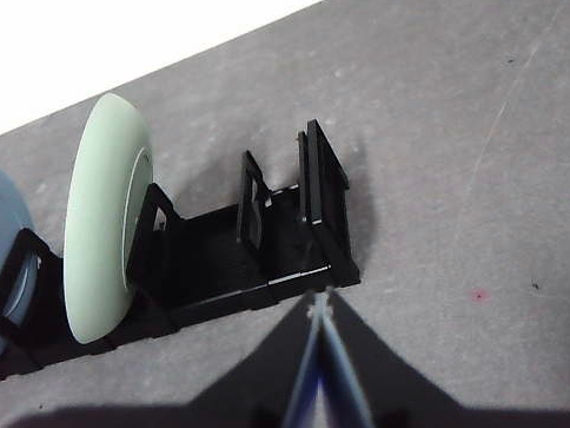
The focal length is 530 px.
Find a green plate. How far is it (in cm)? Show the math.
Position in the image: (107, 215)
Edge pixels: (84, 343), (125, 100)
Apparent size = √((125 - 84)² + (343 - 100)²) = 246 px
True size ≈ 18.2 cm
Depth = focal length × true size / apparent size = 530 × 18.2 / 246 = 39.2 cm
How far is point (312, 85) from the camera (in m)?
0.63
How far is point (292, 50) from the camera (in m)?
0.70
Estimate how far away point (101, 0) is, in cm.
75.3
